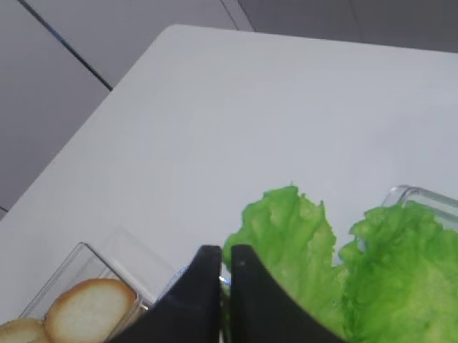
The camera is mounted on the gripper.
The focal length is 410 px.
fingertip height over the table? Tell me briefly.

The fingertips are 0.244 meters off the table.

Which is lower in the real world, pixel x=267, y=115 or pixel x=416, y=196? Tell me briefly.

The one that's lower is pixel x=267, y=115.

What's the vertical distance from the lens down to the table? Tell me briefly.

The camera is 0.344 meters above the table.

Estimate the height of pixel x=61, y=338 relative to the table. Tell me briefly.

Measured up from the table, pixel x=61, y=338 is at 0.055 meters.

